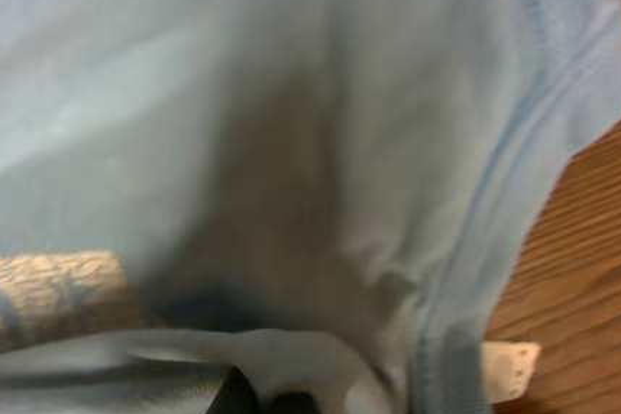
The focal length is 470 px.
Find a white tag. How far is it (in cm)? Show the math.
Position in the image: (508, 358)
Endpoints: (482, 372), (533, 372)
Size in the image = 533 - 482 = 51 px
Physical size ~ 1.9 cm
Depth = focal length * physical size / size in the image = 470 * 1.9 / 51 = 17.5 cm
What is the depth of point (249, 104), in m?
0.143
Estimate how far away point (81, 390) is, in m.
0.169
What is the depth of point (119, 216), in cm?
15.9
